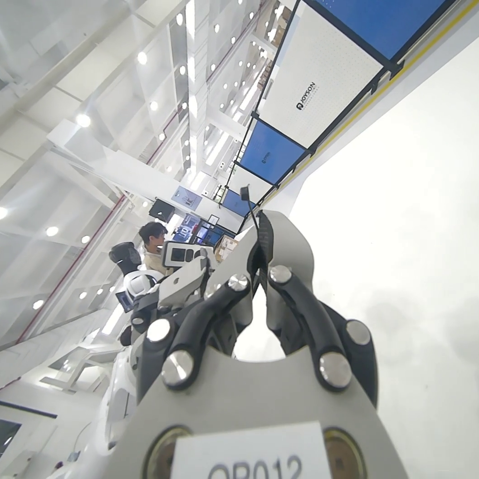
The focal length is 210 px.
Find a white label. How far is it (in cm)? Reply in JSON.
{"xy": [291, 451], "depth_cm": 4.4}
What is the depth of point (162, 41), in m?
4.334
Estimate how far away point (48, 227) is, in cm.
424.6
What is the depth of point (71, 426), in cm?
412.4
